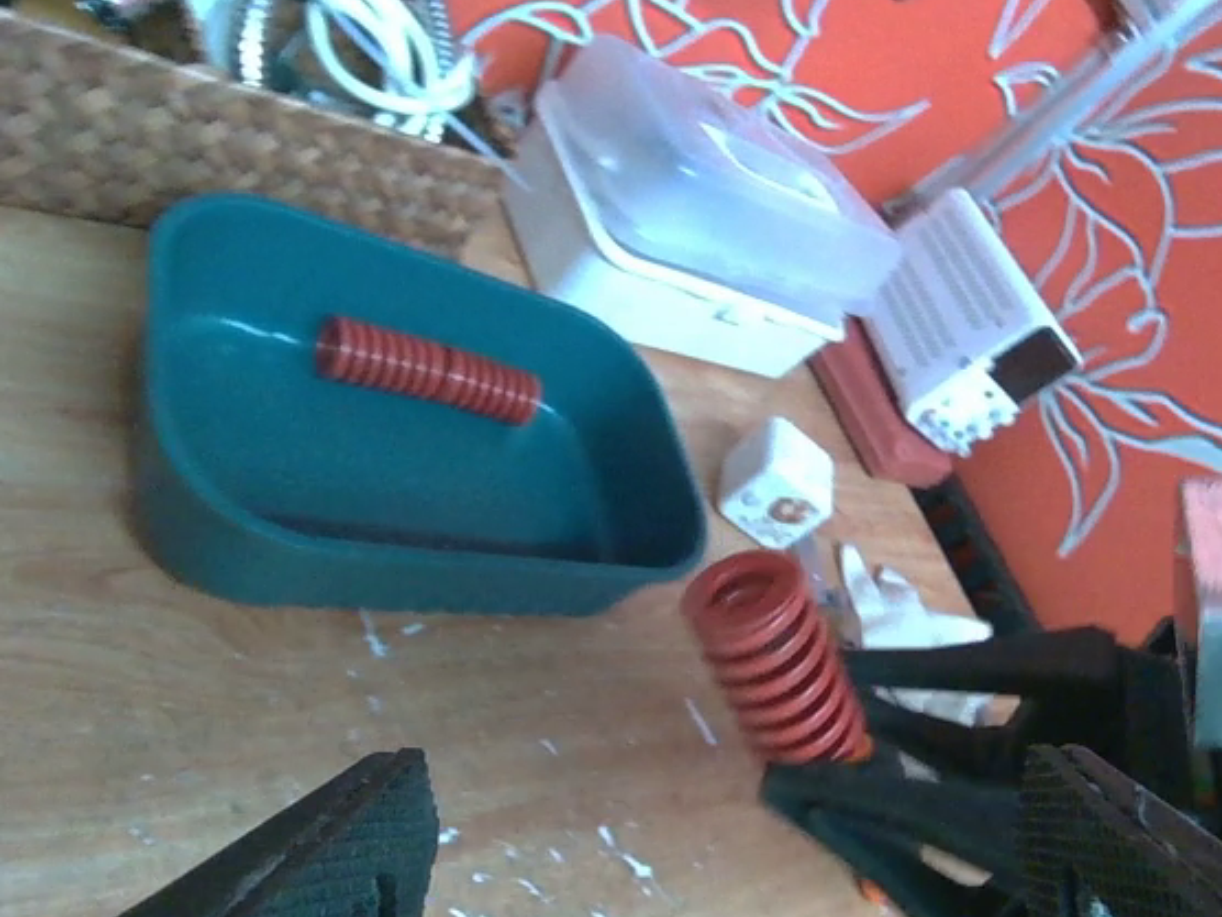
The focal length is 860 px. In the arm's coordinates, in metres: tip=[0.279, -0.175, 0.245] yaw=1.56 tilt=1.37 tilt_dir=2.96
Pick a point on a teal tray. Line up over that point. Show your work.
Teal tray: pixel (291, 487)
Where the gripper would land: below the image
Gap right in the image ≈ -0.043 m
Gap up in the image ≈ 0.213 m
Image right, in the arm's axes = (cos(yaw), sin(yaw)) = (cos(1.56), sin(1.56)) = (0.011, 1.000)
Image up, in the arm's axes = (-sin(yaw), cos(yaw)) = (-1.000, 0.011)
Move = gap right × image right + gap up × image up = -0.043 × (0.011, 1.000) + 0.213 × (-1.000, 0.011) = (-0.213, -0.041) m
Target = tip + move = (0.279, -0.175) + (-0.213, -0.041) = (0.066, -0.216) m
Length of the move = √((-0.213)² + (-0.041)²) = 0.217 m
Lined up before moving (within 0.02 m)? 0.217 ≥ 0.02, so no
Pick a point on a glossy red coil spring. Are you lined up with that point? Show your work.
Glossy red coil spring: pixel (359, 352)
Where the gripper would land: below the image
Gap right in the image ≈ -0.049 m
Gap up in the image ≈ 0.279 m
Image right, in the arm's axes = (cos(yaw), sin(yaw)) = (cos(1.56), sin(1.56)) = (0.011, 1.000)
Image up, in the arm's axes = (-sin(yaw), cos(yaw)) = (-1.000, 0.011)
Move = gap right × image right + gap up × image up = -0.049 × (0.011, 1.000) + 0.279 × (-1.000, 0.011) = (-0.280, -0.046) m
Target = tip + move = (0.279, -0.175) + (-0.280, -0.046) = (-0.001, -0.221) m
Length of the move = √((-0.280)² + (-0.046)²) = 0.284 m
Lined up (within 0.02 m)? 0.284 ≥ 0.02, so no
